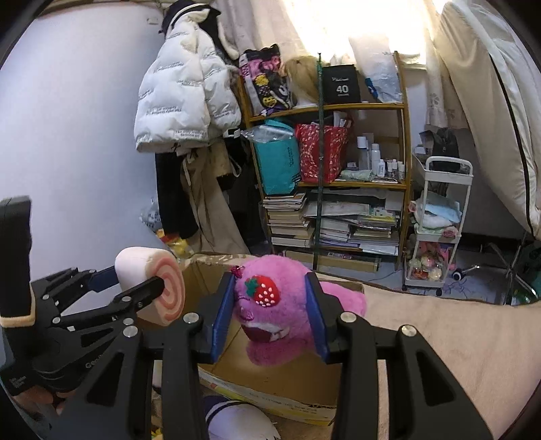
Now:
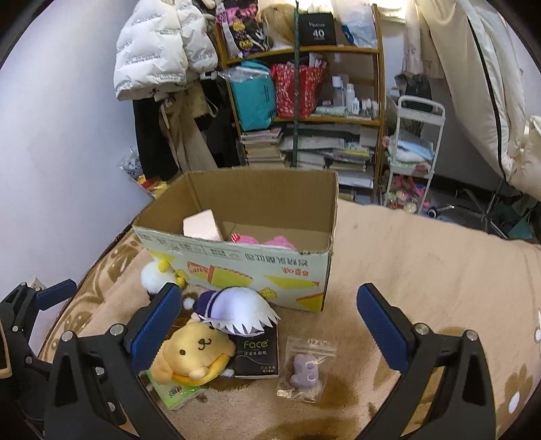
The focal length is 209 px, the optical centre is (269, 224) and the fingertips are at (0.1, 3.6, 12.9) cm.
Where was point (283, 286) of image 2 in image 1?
[290, 413]
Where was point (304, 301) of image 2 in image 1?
[311, 422]
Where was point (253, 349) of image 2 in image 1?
out of view
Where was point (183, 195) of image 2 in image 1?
[190, 282]
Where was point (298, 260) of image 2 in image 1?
[307, 408]
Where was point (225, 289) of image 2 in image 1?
[227, 407]
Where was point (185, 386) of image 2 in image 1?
out of view
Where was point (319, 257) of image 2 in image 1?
[328, 410]
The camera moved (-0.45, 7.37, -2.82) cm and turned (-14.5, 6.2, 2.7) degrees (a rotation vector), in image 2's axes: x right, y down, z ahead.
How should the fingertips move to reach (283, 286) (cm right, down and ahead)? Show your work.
In image 1: (290, 413)
Lens distortion: too large to triangulate
Depth: about 20.5 cm
Right of the camera: about 1.4 cm
Down from the camera: about 6.3 cm
Offset = (right, down, depth) - fingertips = (1.4, 6.3, 20.5) - (0.1, 3.6, 12.9) = (1.3, 2.7, 7.6) cm
Between the fingers? no
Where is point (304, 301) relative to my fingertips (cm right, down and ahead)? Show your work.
In image 1: (311, 422)
Lens distortion: too large to triangulate
Depth: about 21.7 cm
Right of the camera: about 3.8 cm
Down from the camera: about 8.5 cm
Offset = (right, down, depth) - fingertips = (3.8, 8.5, 21.7) - (0.1, 3.6, 12.9) = (3.7, 4.9, 8.8) cm
Between the fingers? no
